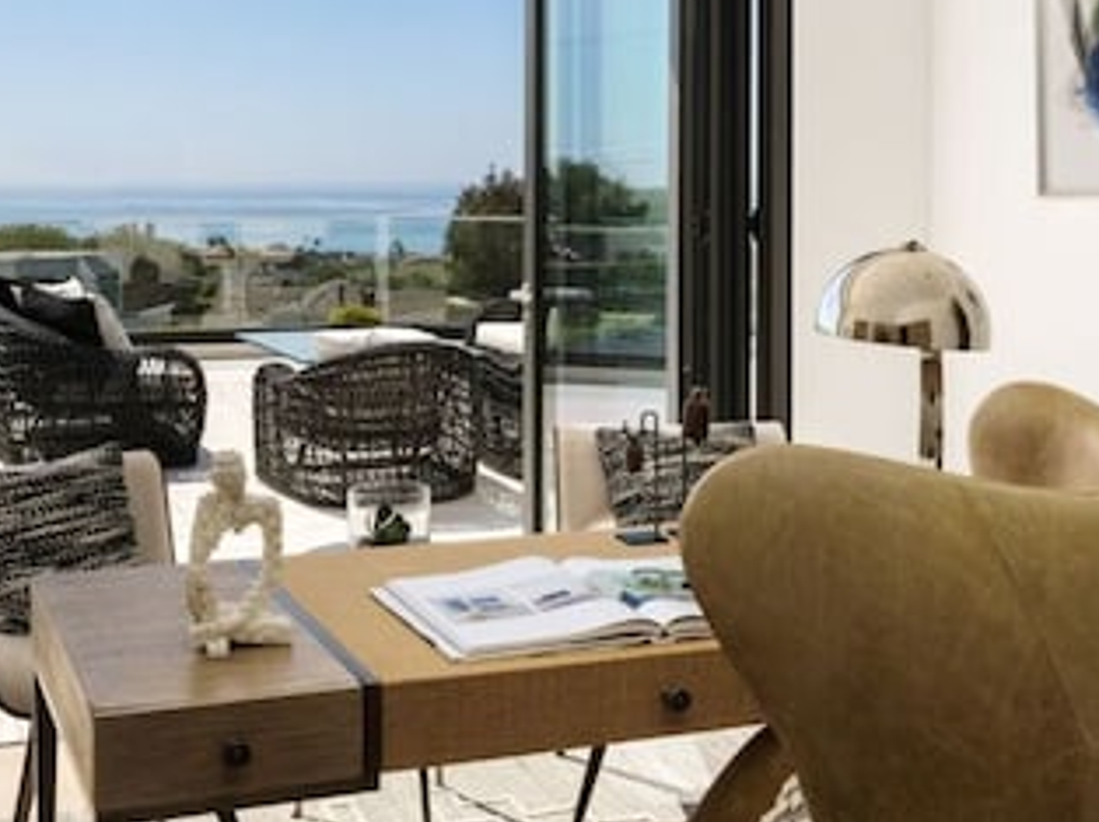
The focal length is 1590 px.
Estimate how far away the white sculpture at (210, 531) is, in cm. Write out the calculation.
Opposite edges: (228, 450), (241, 648)
Physical span ≈ 25.4 cm
Span in pixels = √((241 - 228)² + (648 - 450)²) = 198 px
Distance from the camera = focal length · physical span / span in pixels = 1590 · 25.4 / 198 = 204.0 cm
